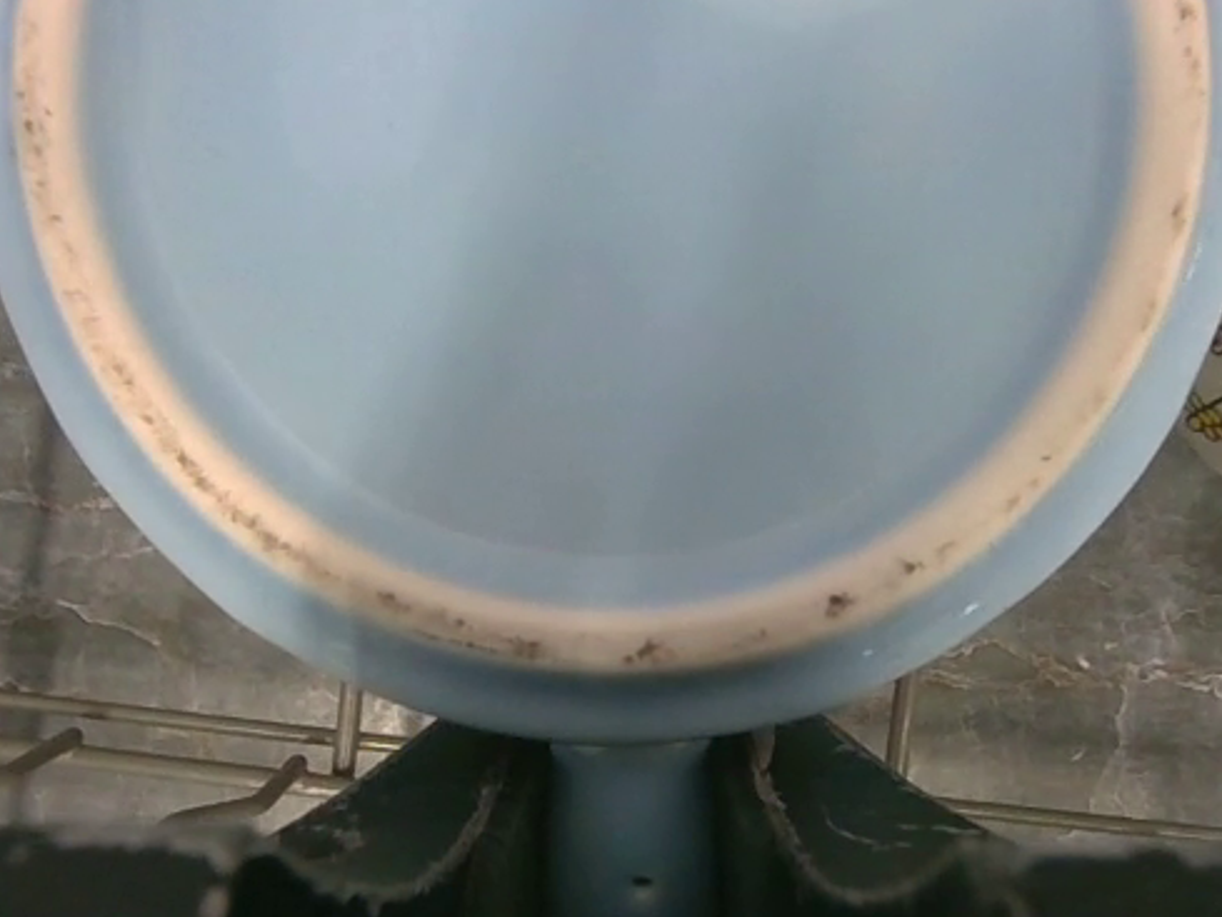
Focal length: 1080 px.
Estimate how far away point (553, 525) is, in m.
0.081
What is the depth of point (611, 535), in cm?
8.0
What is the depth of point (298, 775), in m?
0.245
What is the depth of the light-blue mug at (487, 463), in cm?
8.3
